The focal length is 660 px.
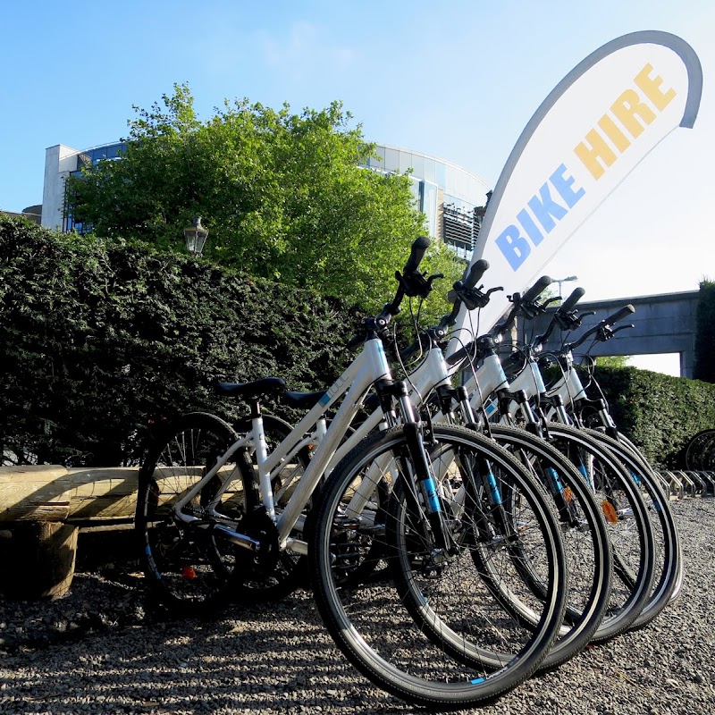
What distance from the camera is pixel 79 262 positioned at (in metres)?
4.18

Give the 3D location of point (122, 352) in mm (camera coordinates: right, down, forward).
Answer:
(-1544, -32, 4336)

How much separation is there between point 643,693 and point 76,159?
2537 inches

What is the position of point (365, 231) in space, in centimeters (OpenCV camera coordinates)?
(25, -409, 2145)

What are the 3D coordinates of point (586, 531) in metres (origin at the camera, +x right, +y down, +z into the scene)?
(0.97, 0.74, 2.80)

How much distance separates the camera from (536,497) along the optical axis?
215 cm

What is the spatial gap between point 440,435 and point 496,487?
0.96 feet

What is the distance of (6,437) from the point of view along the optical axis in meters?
3.99

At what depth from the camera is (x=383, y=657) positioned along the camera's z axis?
2504mm

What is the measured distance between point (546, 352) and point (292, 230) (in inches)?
669

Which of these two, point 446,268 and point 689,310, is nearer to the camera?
point 689,310

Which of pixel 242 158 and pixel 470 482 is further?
pixel 242 158

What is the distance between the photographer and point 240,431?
3258mm

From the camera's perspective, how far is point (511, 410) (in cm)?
341

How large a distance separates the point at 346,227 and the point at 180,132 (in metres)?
6.36

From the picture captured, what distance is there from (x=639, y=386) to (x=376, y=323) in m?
8.82

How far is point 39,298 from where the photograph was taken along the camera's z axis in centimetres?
400

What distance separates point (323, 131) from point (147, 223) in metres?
7.24

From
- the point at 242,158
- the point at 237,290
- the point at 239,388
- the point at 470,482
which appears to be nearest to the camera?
the point at 470,482

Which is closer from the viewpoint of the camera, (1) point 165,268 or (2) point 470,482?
(2) point 470,482

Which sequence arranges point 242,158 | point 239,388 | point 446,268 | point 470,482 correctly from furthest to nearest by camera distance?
point 446,268, point 242,158, point 239,388, point 470,482

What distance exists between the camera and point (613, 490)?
10.3ft

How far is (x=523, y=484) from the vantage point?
2.17 metres
